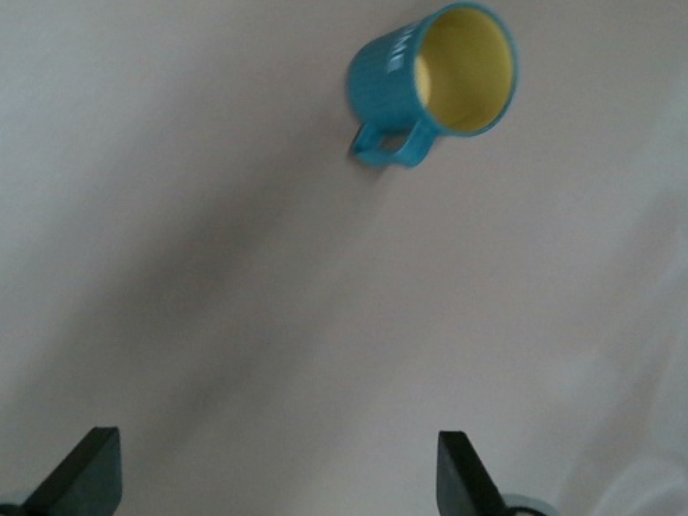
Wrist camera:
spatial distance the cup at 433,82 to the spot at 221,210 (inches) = 7.1
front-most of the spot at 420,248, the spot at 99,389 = spot at 99,389
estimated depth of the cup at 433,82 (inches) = 15.5
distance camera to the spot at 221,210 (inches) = 14.4
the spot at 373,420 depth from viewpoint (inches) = 17.9
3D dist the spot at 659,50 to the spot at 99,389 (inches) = 23.3
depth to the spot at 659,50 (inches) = 21.4
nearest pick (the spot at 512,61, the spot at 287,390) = spot at 512,61
